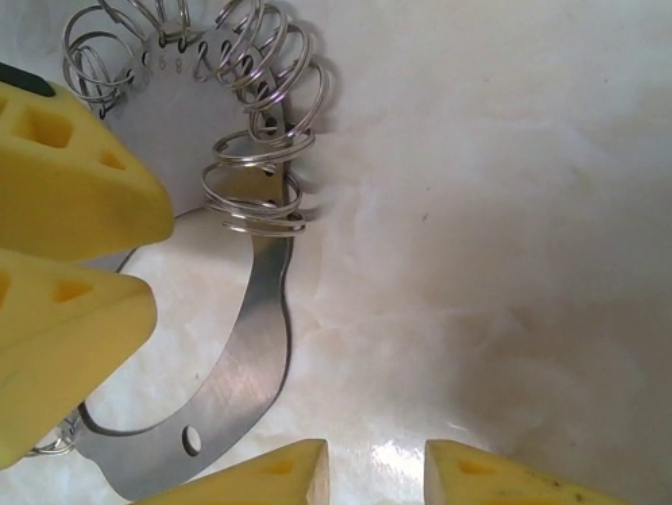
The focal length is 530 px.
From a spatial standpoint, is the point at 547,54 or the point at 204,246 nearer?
the point at 547,54

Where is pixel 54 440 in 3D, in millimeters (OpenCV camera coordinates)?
(-111, 75, 215)

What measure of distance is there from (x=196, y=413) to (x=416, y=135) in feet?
0.340

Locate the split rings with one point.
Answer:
(255,187)

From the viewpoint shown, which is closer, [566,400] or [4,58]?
[566,400]

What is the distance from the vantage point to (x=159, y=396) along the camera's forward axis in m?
0.169

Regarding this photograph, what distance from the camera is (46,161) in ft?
0.362

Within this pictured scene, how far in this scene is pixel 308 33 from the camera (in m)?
0.125

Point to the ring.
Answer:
(259, 340)

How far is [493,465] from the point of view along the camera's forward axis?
3.03 inches

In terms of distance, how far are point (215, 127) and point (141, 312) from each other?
0.064 metres

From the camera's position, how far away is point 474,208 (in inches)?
3.89

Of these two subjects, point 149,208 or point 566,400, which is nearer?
point 566,400

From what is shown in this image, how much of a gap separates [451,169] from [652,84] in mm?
37

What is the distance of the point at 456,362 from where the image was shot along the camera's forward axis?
0.334 feet

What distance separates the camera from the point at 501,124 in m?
0.095

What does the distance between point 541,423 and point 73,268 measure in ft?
0.290

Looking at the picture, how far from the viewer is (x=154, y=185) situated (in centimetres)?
12.1

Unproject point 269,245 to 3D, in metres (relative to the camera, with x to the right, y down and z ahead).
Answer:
(-0.017, -0.002, 0.135)
